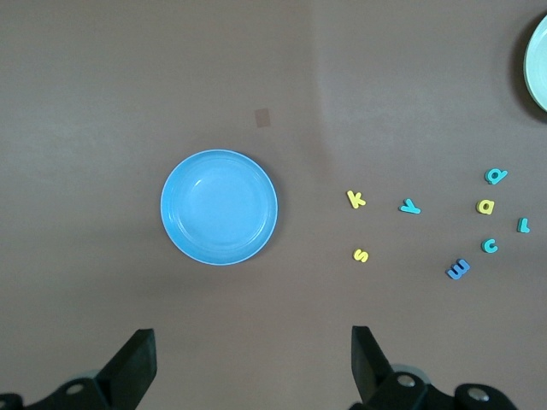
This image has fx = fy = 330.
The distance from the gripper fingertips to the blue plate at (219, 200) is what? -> 0.427 m.
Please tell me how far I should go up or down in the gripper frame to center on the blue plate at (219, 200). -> 0.041 m up.
